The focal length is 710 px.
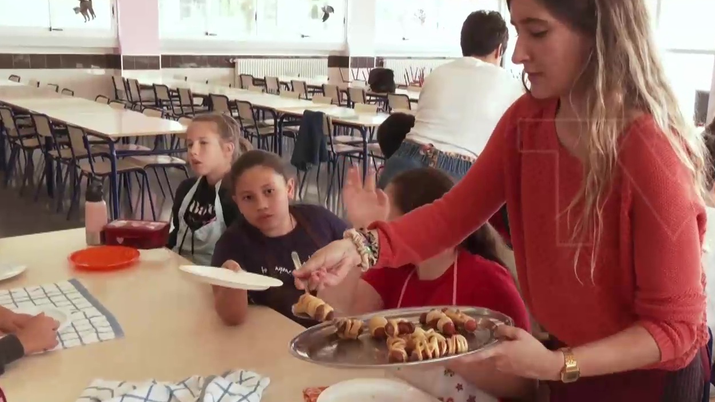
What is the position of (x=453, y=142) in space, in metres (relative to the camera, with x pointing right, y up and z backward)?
(0.43, 0.26, -3.12)

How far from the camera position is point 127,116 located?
586 cm

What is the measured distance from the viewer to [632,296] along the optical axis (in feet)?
3.72

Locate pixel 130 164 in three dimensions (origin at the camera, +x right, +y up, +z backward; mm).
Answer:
(-1672, 267, -5230)

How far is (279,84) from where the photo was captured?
9639 mm

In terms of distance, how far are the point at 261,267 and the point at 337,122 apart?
4130 millimetres

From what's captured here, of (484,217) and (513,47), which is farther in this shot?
(484,217)

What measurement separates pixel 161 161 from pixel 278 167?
11.5 feet

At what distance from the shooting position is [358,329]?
1248 mm

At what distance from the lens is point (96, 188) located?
2.40 m

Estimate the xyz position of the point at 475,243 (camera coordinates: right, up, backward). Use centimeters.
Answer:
(28, -10, -167)

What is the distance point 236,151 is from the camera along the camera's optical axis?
284 cm

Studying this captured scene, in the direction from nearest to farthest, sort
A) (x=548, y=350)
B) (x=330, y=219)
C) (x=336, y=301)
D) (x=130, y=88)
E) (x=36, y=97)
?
(x=548, y=350)
(x=336, y=301)
(x=330, y=219)
(x=36, y=97)
(x=130, y=88)

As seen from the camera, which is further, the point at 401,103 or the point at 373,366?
the point at 401,103

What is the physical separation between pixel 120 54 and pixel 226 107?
10.7ft

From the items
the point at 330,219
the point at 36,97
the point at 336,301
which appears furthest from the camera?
the point at 36,97

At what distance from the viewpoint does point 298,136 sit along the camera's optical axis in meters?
5.62

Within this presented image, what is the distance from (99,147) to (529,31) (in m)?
5.38

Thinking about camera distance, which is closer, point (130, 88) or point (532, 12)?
point (532, 12)

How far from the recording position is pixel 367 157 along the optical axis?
611 cm

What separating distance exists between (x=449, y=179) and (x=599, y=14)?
78 cm

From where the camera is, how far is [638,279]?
109cm

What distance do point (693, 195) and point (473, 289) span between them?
0.61 meters
